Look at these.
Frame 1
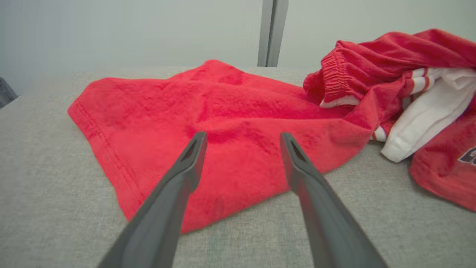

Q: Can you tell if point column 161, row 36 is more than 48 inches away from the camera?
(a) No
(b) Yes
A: a
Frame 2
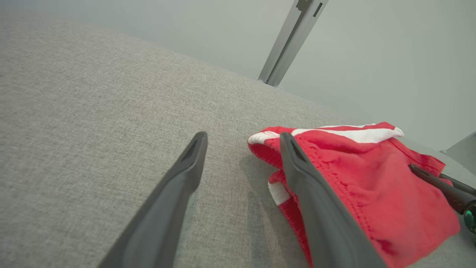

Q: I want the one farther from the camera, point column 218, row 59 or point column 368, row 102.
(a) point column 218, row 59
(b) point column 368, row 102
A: b
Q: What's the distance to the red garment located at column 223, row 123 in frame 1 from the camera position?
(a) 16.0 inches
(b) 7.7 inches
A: b
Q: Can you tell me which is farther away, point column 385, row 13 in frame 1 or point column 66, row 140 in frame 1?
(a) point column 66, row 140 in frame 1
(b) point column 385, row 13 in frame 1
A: b
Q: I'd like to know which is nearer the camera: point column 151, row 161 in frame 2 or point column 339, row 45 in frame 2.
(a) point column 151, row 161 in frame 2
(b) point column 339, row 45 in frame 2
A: a
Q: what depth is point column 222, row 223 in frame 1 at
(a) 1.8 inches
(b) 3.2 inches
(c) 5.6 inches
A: c
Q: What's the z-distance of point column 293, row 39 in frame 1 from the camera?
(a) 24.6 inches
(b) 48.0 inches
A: a
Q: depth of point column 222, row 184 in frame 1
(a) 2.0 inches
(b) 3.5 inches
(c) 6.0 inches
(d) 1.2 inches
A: c
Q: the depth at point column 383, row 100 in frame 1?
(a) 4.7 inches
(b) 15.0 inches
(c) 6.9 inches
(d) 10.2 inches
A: c
